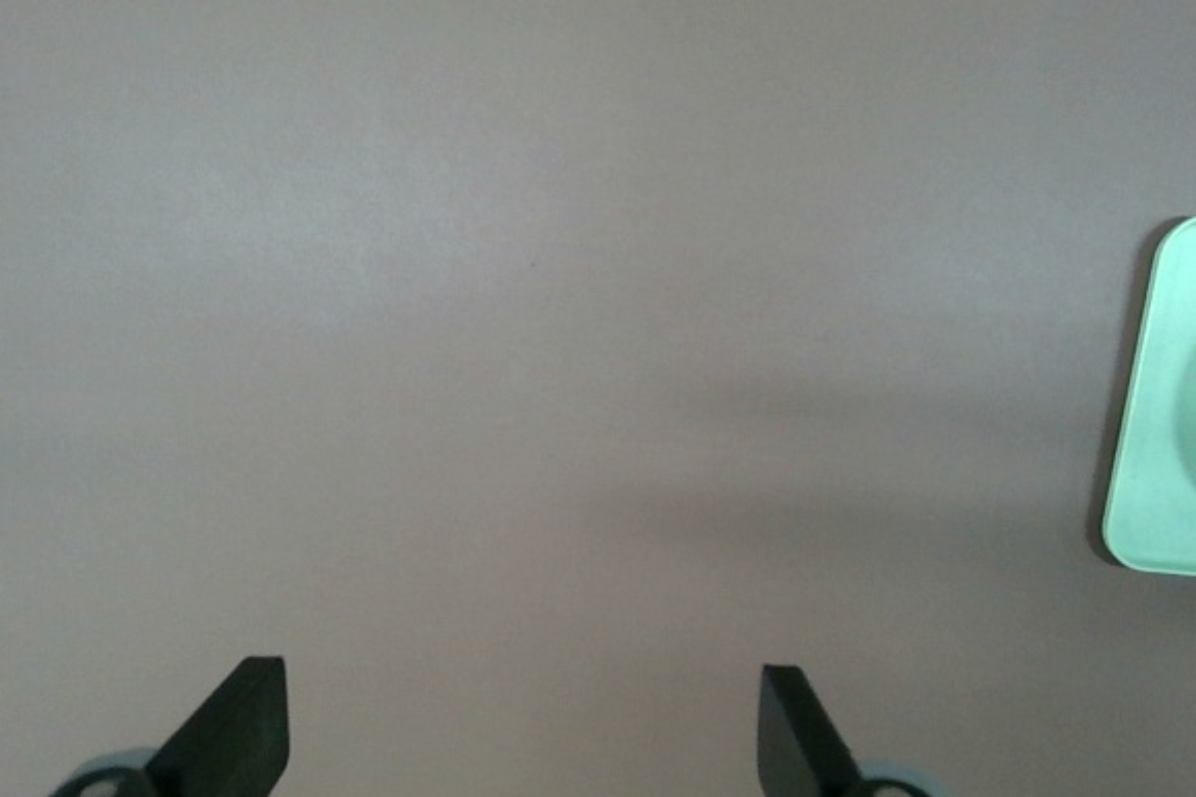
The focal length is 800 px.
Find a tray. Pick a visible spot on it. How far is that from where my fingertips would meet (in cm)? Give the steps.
Where the fingertips would meet: at (524, 709), depth ≈ 16.4 cm
Tray: at (1172, 399), depth ≈ 58.6 cm
Forward = object depth - fingertip depth = 58.6 - 16.4 = 42.2 cm
Right of the fingertips ≈ 45.2 cm
Down from the fingertips ≈ -6.8 cm
Total distance = √(forward² + right² + down²) = √(42.2² + 45.2² + (-6.8)²) = 62.2 cm
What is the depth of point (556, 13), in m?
0.563
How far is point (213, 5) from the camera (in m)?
0.564
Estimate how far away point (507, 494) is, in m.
0.607
